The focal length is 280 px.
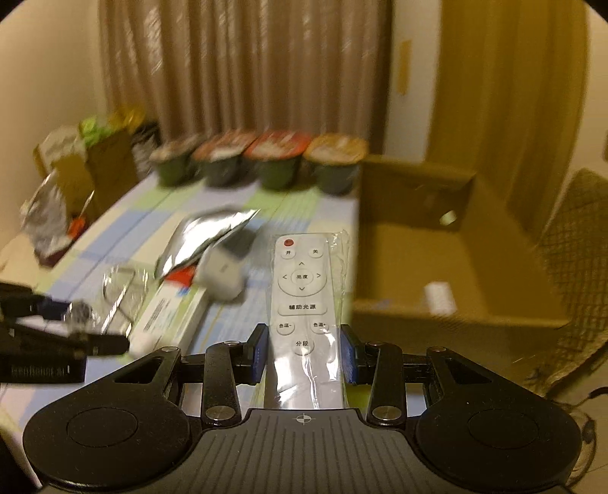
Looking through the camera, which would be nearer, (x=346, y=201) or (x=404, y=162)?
(x=404, y=162)

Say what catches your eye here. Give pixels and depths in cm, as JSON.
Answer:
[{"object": "remote", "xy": [302, 304], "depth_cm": 14.4}, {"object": "box", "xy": [437, 266], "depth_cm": 41.9}]

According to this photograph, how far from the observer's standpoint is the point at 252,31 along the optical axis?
1.118 metres

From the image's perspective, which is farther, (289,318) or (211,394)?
(289,318)

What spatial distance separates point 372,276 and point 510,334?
0.238 meters

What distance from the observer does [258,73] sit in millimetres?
1261

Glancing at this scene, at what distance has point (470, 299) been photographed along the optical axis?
362 mm

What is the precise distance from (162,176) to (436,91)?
706mm

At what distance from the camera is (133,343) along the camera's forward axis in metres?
0.278

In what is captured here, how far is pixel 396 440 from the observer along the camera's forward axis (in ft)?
0.158

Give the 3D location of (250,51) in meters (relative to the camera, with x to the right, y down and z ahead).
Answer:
(-0.278, -1.130, 1.194)

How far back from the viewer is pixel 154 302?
0.331 meters

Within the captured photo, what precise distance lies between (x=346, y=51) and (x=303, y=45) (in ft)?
0.738

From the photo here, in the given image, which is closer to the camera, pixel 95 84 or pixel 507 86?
pixel 507 86

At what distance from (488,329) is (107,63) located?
2.233 metres

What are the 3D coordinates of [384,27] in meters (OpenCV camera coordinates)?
(0.406, -1.159, 1.003)

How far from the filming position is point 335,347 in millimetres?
125

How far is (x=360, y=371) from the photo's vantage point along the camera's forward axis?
0.297 feet
